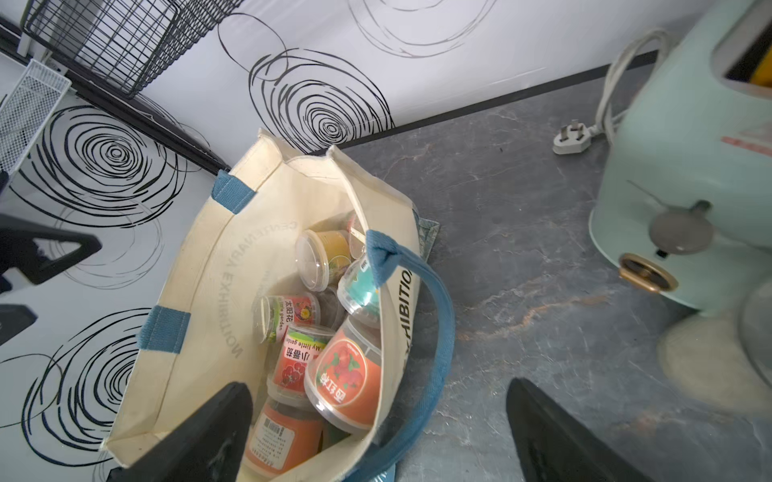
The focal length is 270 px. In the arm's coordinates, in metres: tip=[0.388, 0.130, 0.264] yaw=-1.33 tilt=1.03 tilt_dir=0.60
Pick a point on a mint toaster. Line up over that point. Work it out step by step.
Mint toaster: at (684, 167)
Spot straight below the gripper: (499, 390)
Gap right in the picture ≈ 0.139 m
Gap up in the picture ≈ 0.102 m
Picture right, in the arm's axes = (cos(yaw), sin(yaw)) = (cos(-1.33), sin(-1.33)) = (0.238, -0.971)
Picture up, in the arm's axes = (-sin(yaw), cos(yaw)) = (0.971, 0.238)
Move = gap right * picture right + gap up * picture up = 0.139 * (0.238, -0.971) + 0.102 * (0.971, 0.238) = (0.132, -0.111) m
Goal = tip + move = (0.388, 0.130) + (0.132, -0.111) = (0.520, 0.019) m
Distance to move = sqrt(0.132^2 + (-0.111)^2) = 0.172 m
Lined up before the move (within 0.02 m)? 0.172 >= 0.02, so no
